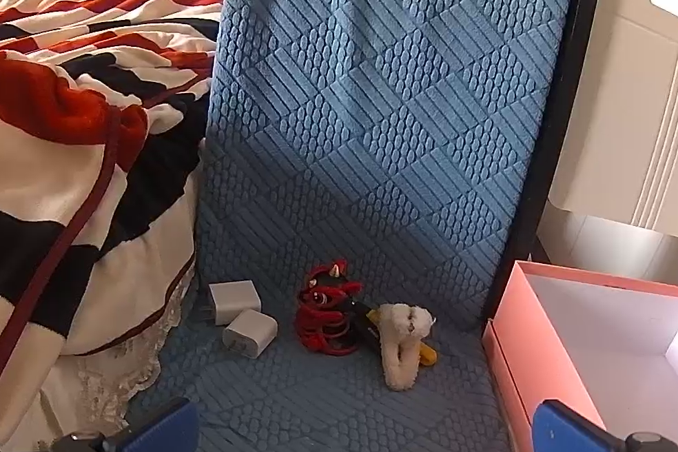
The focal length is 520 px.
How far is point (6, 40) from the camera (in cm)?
66.6
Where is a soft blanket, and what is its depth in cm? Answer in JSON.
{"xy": [9, 145], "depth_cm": 35.3}
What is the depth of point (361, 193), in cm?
56.2
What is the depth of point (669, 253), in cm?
92.7
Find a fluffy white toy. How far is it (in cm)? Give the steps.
Location: (404, 325)
Edge pixels: (406, 304), (406, 389)
Apparent size = 389 − 304 = 85 px
True size ≈ 8.8 cm
Depth = focal length × true size ÷ apparent size = 520 × 8.8 ÷ 85 = 53.8 cm
